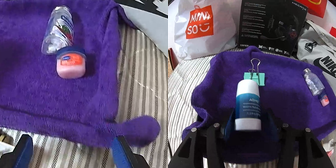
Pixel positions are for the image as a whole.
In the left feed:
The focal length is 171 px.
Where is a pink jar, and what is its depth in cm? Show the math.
Location: (71, 64)
Opposite edges: (56, 62), (85, 62)
Size in pixels = 85 - 56 = 29 px
True size ≈ 3.4 cm
Distance = focal length × true size / size in pixels = 171 × 3.4 / 29 = 20.0 cm
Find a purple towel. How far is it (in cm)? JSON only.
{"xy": [14, 78], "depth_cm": 21.1}
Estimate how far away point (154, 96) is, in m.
0.19
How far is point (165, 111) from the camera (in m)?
0.18
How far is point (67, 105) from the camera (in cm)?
18.6
